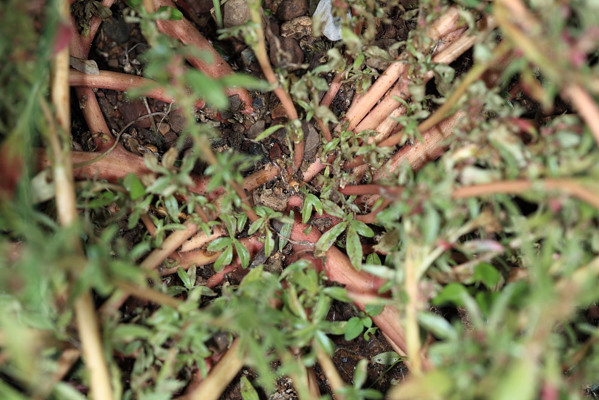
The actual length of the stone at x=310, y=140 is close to 1.6 cm.
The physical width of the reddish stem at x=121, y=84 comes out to 0.8 cm.
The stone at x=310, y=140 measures 0.7 cm across.
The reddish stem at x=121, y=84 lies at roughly 28.3 cm from the camera.
